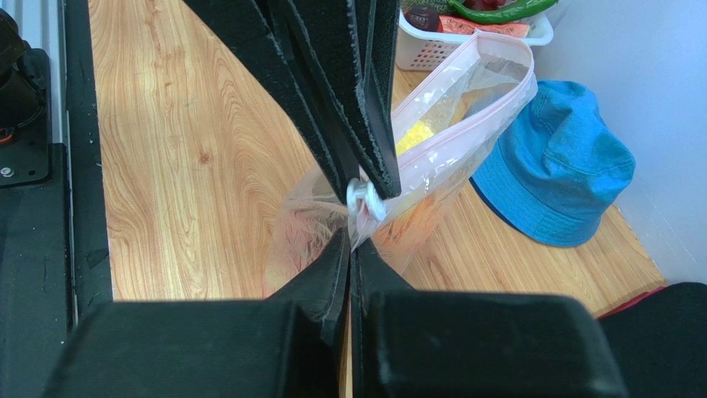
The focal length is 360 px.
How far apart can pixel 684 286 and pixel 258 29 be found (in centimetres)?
62.6

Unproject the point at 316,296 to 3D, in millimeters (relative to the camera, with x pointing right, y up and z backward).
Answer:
(-7, -23, -82)

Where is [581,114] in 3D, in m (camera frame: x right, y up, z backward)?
(0.283, 0.101, -0.428)

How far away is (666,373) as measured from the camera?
40.7 cm

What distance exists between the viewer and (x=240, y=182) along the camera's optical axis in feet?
1.479

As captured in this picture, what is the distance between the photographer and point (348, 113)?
97 mm

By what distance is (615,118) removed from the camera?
536 millimetres

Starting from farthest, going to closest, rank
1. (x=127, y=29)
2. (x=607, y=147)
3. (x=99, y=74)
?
(x=127, y=29) > (x=99, y=74) > (x=607, y=147)

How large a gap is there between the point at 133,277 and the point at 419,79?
49.9cm

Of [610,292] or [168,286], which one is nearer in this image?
[168,286]

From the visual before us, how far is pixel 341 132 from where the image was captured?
4.24 inches

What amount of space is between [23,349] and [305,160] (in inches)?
13.69

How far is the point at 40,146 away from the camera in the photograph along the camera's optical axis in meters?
0.406

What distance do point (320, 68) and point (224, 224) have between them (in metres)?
0.369

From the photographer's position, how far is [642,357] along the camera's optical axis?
0.412 m

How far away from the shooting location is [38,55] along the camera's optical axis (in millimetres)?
457

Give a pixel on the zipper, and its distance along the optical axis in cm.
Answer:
(370, 201), 11.1 cm

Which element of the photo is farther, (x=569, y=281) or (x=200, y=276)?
(x=569, y=281)
